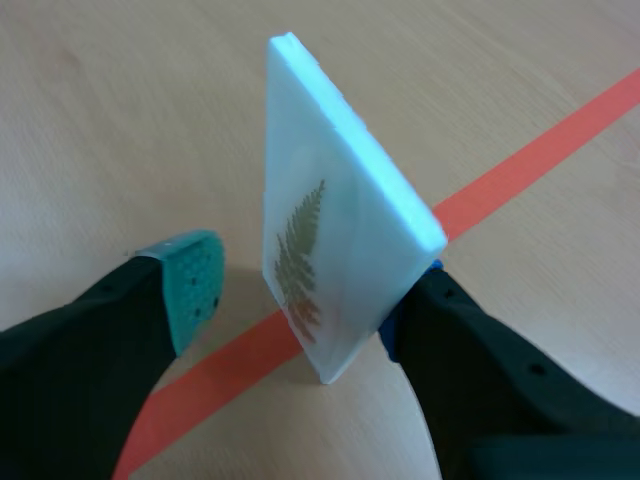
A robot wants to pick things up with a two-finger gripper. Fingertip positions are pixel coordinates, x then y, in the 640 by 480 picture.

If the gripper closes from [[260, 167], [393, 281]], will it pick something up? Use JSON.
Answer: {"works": false, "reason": "too_narrow"}

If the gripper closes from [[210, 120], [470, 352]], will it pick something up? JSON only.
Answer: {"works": true}

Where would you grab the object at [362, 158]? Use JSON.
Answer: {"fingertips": [[225, 110], [473, 345]]}

